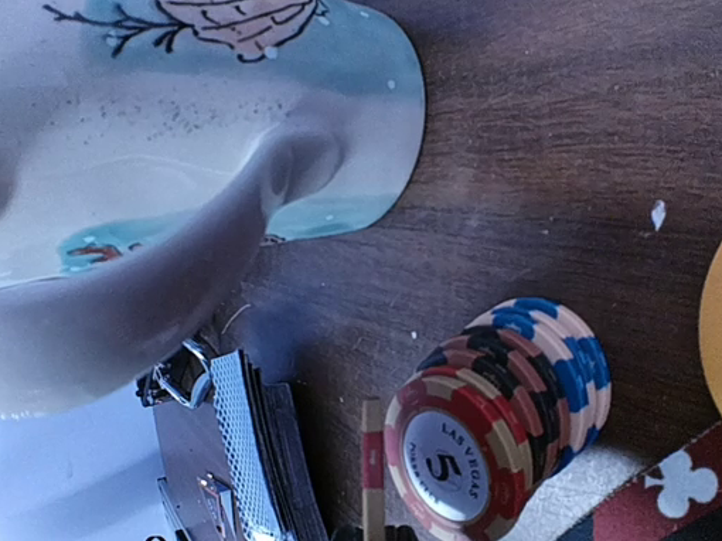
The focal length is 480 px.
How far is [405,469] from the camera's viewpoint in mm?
100

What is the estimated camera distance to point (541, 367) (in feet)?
0.287

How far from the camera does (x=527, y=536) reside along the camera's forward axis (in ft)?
0.353

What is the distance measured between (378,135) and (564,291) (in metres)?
0.059

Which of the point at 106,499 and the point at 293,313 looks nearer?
the point at 293,313

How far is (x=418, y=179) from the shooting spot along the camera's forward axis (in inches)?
5.20

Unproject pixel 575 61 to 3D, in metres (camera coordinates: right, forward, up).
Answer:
(0.045, 0.088, 0.044)

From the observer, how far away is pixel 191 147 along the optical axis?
9.0 cm

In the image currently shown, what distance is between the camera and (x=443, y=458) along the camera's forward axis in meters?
0.090

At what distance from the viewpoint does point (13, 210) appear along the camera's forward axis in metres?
0.071

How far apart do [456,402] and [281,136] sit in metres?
0.064

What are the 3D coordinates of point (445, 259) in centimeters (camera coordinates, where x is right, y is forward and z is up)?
(2.2, 12.6, 0.3)

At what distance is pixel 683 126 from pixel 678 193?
0.012 meters

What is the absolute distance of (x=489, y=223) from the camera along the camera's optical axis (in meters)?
0.113

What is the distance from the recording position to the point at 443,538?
94mm

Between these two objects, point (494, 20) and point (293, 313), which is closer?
point (494, 20)

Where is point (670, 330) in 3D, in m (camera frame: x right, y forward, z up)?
(0.058, 0.078, -0.011)

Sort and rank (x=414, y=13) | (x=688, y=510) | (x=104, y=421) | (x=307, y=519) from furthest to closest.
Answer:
1. (x=104, y=421)
2. (x=307, y=519)
3. (x=414, y=13)
4. (x=688, y=510)

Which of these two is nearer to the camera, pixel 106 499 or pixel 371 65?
pixel 371 65

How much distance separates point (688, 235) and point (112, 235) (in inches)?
4.46

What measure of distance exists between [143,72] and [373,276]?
9.6cm

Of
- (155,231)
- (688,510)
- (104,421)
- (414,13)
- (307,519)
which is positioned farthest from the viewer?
(104,421)
